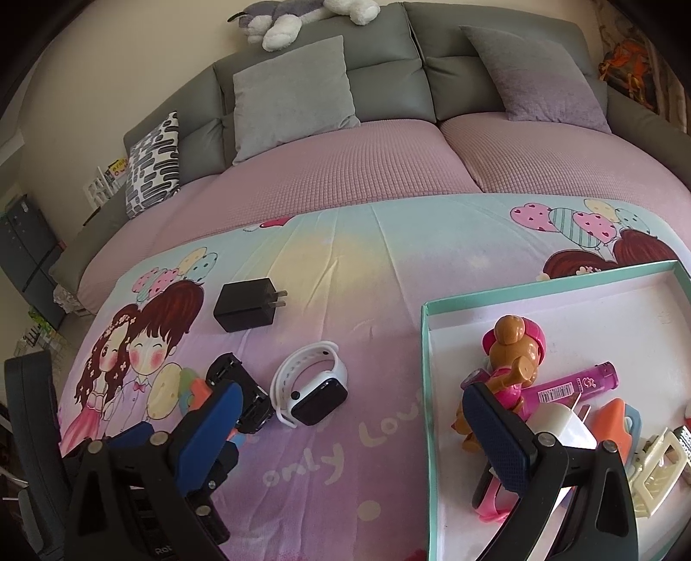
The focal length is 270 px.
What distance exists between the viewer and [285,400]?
17.3cm

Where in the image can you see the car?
(242,396)

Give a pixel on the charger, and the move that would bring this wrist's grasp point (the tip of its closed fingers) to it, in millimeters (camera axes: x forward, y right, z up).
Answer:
[248, 304], offset (91, -90, 37)

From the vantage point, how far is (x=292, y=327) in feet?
0.736

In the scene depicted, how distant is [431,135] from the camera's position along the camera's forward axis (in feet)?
1.710

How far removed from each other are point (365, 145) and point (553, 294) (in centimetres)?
48.8

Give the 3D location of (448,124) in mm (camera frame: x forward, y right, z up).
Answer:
(637, 301, 556)

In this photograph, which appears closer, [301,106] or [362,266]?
[362,266]

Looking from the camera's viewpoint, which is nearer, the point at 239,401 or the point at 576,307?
the point at 239,401

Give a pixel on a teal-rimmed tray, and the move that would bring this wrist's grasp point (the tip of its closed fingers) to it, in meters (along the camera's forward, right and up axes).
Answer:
(426,367), offset (0.013, 0.041, 0.002)

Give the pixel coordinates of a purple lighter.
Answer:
[579, 381]

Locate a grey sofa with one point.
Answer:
(388,56)

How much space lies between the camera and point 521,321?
0.405 ft

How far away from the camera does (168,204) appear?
29.56 inches

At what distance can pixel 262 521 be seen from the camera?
0.127 meters

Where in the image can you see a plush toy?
(298, 17)

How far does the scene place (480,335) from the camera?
0.168 meters

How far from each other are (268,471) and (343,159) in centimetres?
50.6

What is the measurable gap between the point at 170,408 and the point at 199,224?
41.6 centimetres

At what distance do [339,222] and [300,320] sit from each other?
0.468ft

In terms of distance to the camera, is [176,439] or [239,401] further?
[239,401]

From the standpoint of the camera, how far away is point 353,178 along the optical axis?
400 mm

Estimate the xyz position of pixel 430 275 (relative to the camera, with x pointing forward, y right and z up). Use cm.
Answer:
(21.7, 6.7, 2.5)
